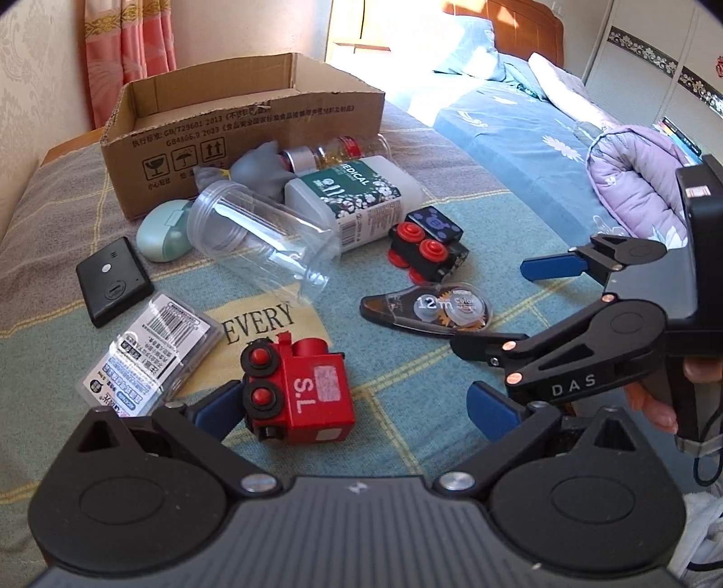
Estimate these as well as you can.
- Please report the distance between the lens and the grey toy at x=260, y=170. (Unit: meters) Digits only.
= 0.226
- What's the distance from my viewpoint to the pill bottle at x=335, y=152? (Unit: meters) Digits only.
= 0.258
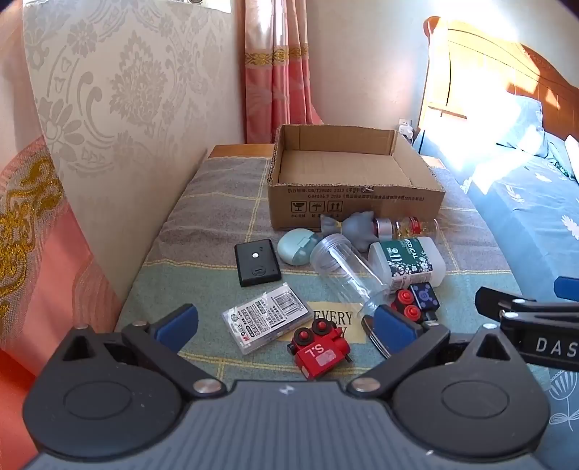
- Please report the distance between the lens and point x=507, y=265. (Unit: meters) Digits only.
= 0.329
- What's the distance from my viewpoint to the cardboard box at x=356, y=188? (Unit: meters) Digits only.
= 0.336
